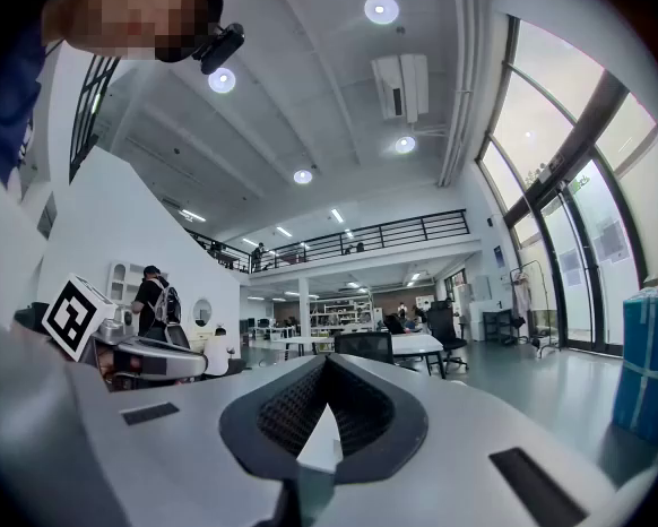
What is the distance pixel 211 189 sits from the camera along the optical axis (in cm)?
549.9

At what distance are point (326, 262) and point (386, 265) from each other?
1815mm

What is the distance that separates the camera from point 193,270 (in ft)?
9.473

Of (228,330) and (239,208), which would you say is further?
(239,208)

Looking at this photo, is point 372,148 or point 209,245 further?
point 209,245

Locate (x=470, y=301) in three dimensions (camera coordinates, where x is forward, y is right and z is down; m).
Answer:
(4.022, 4.138, 1.066)

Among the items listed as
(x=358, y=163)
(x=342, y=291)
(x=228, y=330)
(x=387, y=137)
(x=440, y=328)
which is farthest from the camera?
(x=342, y=291)

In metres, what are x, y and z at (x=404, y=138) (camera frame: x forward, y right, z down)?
(3.506, 1.866, -3.130)

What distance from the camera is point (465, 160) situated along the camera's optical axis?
3482 mm

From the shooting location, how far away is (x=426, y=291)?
5.975 metres

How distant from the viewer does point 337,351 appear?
1.319 metres

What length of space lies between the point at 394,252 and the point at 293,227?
438.5 centimetres

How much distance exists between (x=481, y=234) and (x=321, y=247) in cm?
490.7

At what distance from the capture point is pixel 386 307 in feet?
21.126

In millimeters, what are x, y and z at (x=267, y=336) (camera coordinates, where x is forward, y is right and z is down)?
(6666, -2652, 3124)

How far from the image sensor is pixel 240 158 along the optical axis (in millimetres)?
4707

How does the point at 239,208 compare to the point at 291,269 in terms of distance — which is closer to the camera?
the point at 291,269

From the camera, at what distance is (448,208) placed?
4466 mm

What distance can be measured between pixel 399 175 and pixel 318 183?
2.843 meters

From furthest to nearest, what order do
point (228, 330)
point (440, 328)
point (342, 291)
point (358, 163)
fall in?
1. point (342, 291)
2. point (358, 163)
3. point (228, 330)
4. point (440, 328)

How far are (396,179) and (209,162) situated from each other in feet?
20.429

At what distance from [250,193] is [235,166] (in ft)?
4.277

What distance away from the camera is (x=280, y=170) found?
5308 mm
